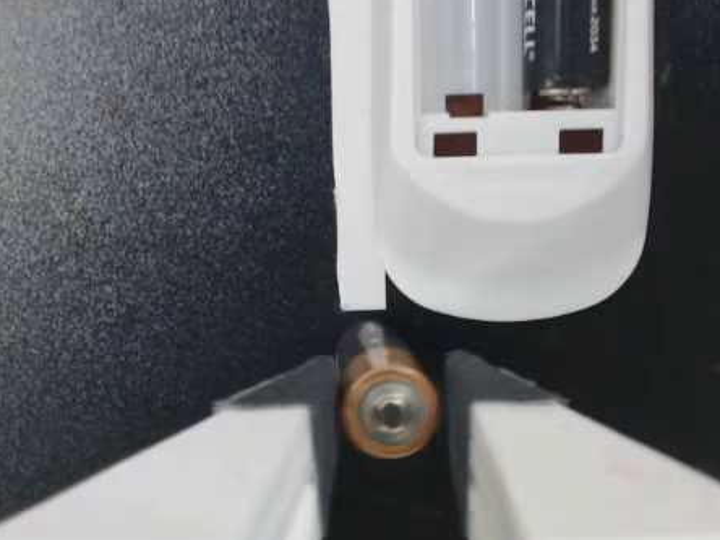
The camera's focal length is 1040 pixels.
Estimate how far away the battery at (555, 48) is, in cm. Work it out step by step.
True size ~ 1.4 cm
Opposite edges: (522, 48), (610, 48)
Size in pixels = 610 - 522 = 88 px
Distance from the camera = focal length * true size / size in pixels = 1040 * 1.4 / 88 = 16.5 cm
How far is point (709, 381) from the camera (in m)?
0.197
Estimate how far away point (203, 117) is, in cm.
18.7
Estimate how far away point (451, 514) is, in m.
0.204
